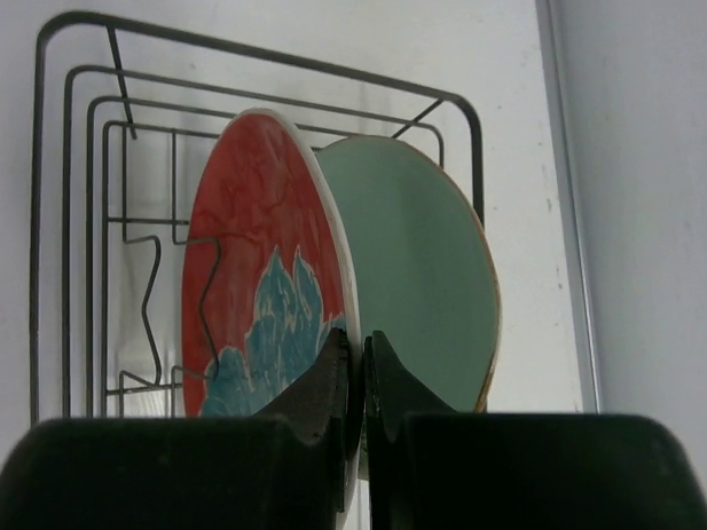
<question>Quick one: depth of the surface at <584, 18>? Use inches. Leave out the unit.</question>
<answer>20.3</answer>
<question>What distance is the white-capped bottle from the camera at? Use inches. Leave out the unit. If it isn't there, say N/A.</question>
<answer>N/A</answer>
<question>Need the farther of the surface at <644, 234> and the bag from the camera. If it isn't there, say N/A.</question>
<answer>N/A</answer>
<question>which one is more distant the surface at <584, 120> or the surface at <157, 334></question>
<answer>surface at <584, 120></answer>
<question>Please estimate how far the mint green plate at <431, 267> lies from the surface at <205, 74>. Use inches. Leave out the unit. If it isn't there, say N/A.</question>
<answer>9.0</answer>
